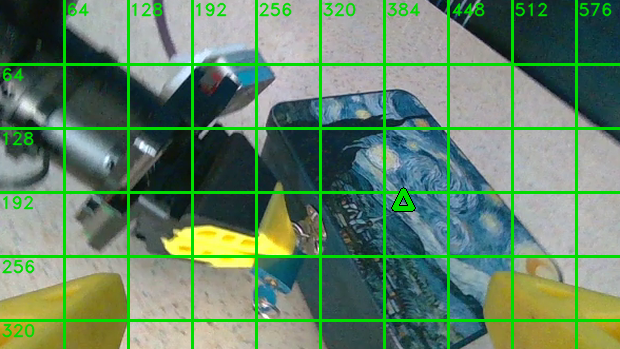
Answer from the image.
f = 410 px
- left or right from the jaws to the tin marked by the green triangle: Right
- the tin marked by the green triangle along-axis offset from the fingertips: 0.14 m
